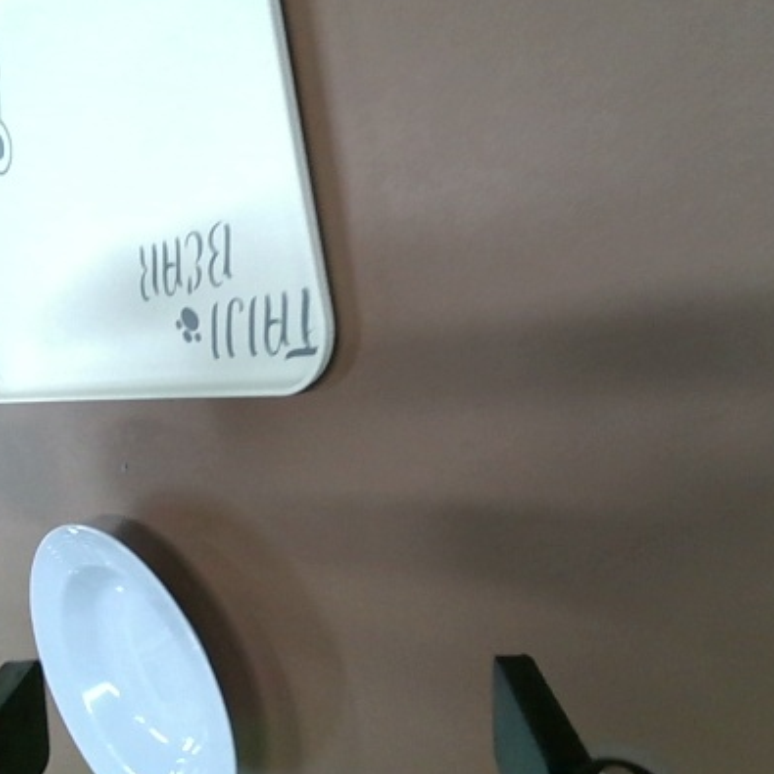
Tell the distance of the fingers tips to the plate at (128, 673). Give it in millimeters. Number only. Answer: 416
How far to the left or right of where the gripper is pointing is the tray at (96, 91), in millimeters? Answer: 111 to the left
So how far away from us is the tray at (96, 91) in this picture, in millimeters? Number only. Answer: 416
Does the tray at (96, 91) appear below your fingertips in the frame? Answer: no
